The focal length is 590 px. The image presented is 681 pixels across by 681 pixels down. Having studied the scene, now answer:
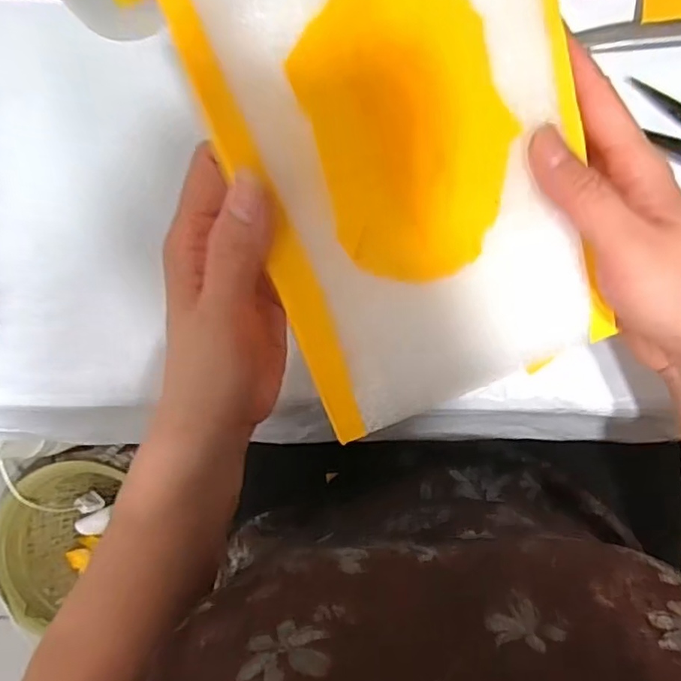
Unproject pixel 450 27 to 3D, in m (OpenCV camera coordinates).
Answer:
(0.043, -0.114, 0.231)

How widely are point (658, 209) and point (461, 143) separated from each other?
3.36 inches

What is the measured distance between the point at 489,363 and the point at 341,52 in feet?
0.449

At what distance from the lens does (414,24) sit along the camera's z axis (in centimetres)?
22.9

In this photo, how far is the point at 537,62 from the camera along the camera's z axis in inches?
9.52

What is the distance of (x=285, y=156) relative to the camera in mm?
234

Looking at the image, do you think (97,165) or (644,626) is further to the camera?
(97,165)

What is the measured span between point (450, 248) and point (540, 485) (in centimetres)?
27.2

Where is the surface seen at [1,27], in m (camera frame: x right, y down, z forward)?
(-0.205, -0.190, 0.433)

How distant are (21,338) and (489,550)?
333mm

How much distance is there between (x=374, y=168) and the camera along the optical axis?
0.241m

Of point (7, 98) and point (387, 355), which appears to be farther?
point (7, 98)

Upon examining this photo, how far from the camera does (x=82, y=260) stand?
43.2 cm

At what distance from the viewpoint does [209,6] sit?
220mm

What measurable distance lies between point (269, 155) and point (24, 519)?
2.798 ft

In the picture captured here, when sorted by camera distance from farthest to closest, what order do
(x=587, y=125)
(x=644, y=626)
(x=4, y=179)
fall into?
(x=4, y=179) > (x=587, y=125) > (x=644, y=626)

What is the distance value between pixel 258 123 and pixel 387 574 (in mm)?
187

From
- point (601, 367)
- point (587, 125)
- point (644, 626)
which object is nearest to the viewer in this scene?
point (644, 626)

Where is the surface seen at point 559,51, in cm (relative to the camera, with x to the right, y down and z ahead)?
(9.0, -11.4, 24.2)

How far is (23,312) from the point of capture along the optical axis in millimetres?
426

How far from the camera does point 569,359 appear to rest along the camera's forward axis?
361mm

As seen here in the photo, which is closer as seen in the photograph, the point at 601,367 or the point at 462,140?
the point at 462,140

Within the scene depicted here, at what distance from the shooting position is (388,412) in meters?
0.264
